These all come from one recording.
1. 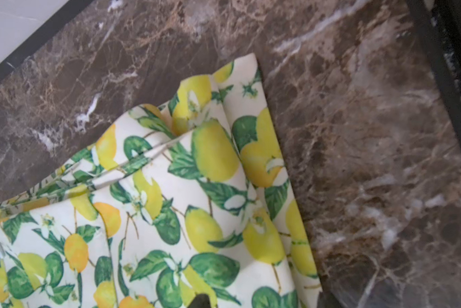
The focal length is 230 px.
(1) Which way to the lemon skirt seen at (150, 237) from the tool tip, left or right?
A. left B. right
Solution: A
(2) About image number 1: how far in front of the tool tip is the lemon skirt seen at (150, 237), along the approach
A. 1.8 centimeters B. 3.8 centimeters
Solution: B
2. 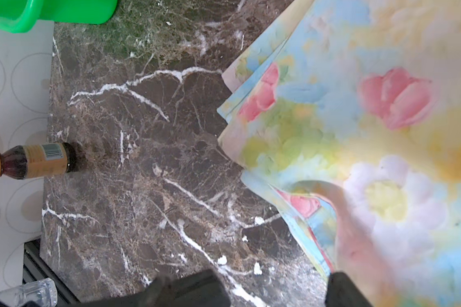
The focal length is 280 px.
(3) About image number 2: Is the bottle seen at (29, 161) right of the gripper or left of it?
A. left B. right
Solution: A
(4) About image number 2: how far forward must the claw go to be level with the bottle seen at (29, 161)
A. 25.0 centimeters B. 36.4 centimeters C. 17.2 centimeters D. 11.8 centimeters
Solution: A
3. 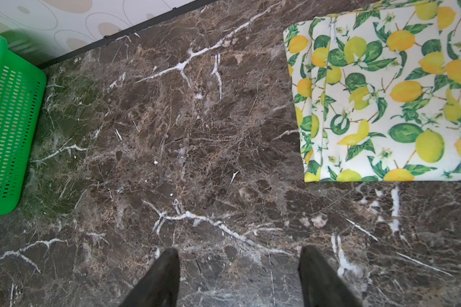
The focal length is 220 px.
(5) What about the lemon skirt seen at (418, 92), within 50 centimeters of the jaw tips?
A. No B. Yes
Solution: B
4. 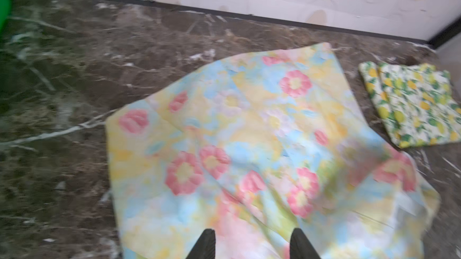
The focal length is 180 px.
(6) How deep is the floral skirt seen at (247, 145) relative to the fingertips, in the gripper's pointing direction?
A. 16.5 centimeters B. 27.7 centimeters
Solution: A
